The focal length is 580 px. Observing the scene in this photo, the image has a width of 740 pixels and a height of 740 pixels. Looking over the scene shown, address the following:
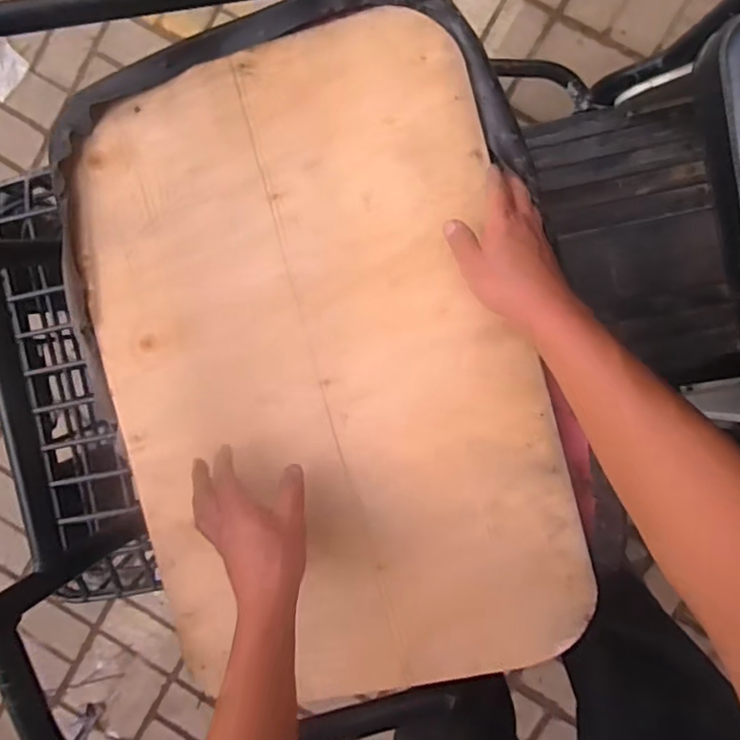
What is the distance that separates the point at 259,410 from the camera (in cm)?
58.2

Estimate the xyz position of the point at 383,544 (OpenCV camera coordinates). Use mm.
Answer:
(14, 162, 597)

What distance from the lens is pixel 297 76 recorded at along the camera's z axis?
1.695 ft

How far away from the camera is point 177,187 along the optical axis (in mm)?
562

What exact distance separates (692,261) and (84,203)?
0.825 m

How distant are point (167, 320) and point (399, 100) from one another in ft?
1.028

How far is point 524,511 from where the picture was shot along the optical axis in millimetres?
570

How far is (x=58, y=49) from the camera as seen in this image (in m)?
1.177

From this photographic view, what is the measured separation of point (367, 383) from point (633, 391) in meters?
0.257

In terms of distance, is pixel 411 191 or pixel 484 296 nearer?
pixel 484 296

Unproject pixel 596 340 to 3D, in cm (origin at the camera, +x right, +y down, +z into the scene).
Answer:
(16.0, -2.4, 40.8)

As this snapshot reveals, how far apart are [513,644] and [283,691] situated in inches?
9.38

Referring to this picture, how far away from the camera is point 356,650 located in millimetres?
607

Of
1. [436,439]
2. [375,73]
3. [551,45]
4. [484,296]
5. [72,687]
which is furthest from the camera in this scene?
[72,687]

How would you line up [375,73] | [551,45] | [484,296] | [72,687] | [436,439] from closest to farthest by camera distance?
1. [484,296]
2. [375,73]
3. [436,439]
4. [551,45]
5. [72,687]

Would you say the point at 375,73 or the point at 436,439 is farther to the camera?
the point at 436,439

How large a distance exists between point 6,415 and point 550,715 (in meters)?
1.158

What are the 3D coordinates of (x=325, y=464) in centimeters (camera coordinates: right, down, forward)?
(-4.2, 8.5, 58.6)

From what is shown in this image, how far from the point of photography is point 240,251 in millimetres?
562

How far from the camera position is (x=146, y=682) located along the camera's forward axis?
138.5 centimetres

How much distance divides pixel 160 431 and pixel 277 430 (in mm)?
127

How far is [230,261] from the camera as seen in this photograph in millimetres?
566

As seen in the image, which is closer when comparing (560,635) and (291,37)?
(291,37)
